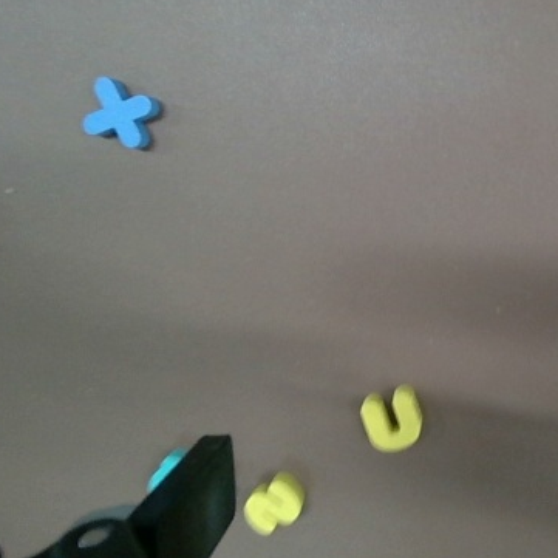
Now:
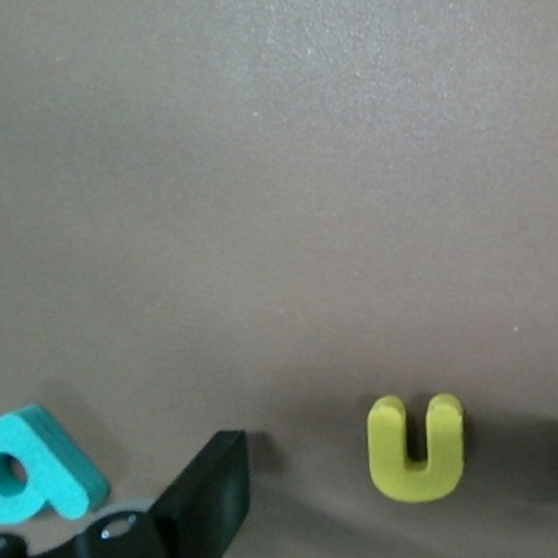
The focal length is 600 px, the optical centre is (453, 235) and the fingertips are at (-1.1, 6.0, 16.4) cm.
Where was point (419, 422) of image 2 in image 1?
[393, 402]
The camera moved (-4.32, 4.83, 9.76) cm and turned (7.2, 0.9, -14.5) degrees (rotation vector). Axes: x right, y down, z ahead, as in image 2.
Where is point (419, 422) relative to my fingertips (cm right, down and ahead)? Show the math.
In image 1: (393, 402)
Lens distortion: small
Without the rotation = (393, 402) rotated by (-7.2, -0.9, 14.5) degrees = (329, 463)
Disparity in x = 329 - 419 = -90 px
Pixels from centre = 329 - 453 = -124 px
Depth = (focal length · move right - pixels from centre · move ahead) / disparity = (600 · (-4.32) - (-124) · 9.76) / (-90) = (-2592 - (-1210.24)) / (-90) = -1381.76 / (-90) = 15.4 cm
Right of the camera = (x - centre x) · depth / focal length = (419 - 453) · 15.4 / 600 = -0.9 cm
Down from the camera = (y - centre y) · depth / focal length = (422 - 235) · 15.4 / 600 = 4.8 cm
From the fingertips = (right, down, depth) - fingertips = (-0.9, 4.8, 15.4) - (-1.1, 6.0, 16.4) = (0.2, -1.2, -1.0) cm
Would closing now pinch that exact spot? maybe
